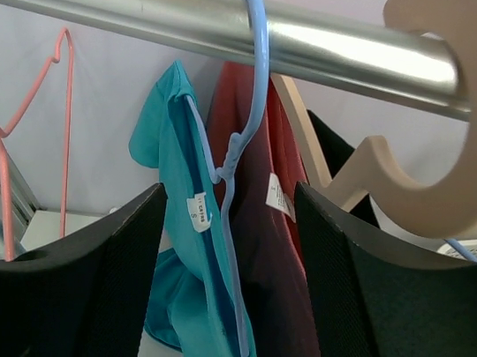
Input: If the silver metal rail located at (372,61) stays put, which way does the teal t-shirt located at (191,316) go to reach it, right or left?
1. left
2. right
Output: 2.
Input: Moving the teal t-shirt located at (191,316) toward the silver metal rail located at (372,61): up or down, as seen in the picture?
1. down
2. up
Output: 2.
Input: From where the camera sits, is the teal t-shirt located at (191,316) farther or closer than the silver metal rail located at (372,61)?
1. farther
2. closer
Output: 1.
